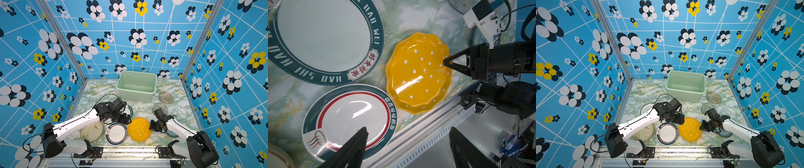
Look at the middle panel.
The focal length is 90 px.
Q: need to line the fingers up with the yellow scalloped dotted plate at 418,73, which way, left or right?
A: right
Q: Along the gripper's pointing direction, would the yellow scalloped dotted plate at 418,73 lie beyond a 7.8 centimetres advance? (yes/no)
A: yes
